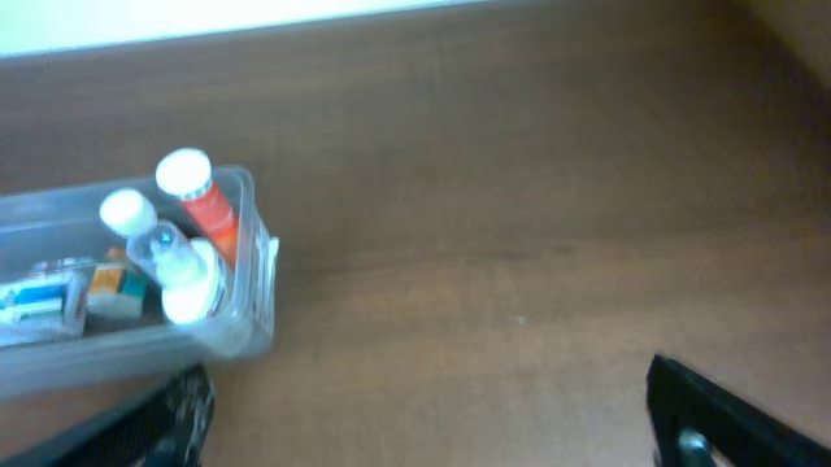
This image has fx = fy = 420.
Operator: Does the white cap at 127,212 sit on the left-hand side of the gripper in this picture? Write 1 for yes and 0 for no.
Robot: 1
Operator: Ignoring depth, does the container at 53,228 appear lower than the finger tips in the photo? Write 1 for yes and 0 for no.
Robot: 0
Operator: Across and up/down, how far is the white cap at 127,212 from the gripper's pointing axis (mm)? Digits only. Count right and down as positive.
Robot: (-198, 37)
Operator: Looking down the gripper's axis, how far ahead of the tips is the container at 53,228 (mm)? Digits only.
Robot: 248
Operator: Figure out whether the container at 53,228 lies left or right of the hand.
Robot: left
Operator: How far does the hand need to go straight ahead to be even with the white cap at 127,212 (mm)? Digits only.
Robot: 196
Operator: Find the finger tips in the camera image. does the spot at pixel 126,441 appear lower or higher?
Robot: lower
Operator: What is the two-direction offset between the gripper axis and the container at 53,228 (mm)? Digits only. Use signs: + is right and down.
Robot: (-305, 73)
